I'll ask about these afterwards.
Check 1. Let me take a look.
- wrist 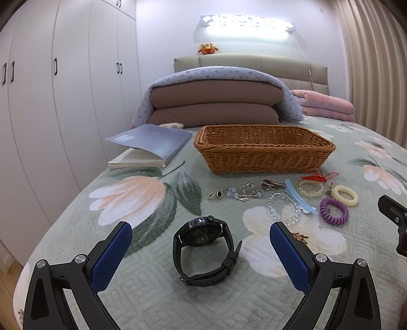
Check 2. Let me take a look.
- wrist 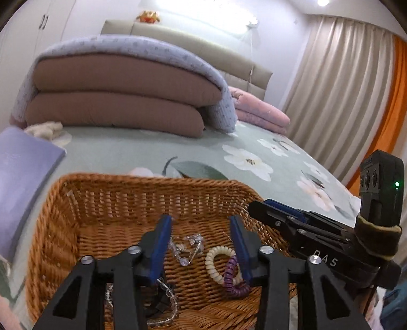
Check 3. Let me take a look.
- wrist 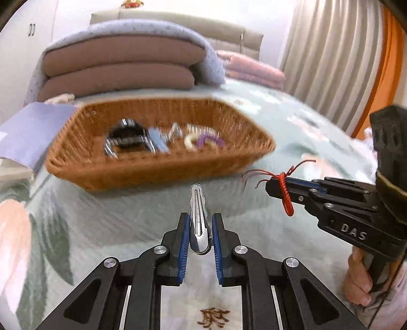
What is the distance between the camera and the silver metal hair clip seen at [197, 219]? 4.3 in.
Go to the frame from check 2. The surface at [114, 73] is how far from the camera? 13.9 in.
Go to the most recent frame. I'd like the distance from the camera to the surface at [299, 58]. 59.9 in.
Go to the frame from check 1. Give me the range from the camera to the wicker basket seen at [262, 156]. 10.8 in.
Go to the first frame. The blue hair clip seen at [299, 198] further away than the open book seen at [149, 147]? No.
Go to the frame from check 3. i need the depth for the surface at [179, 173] 7.4 in.
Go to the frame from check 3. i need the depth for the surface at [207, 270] 5.2 in.
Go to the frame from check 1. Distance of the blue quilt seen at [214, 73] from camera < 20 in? No.
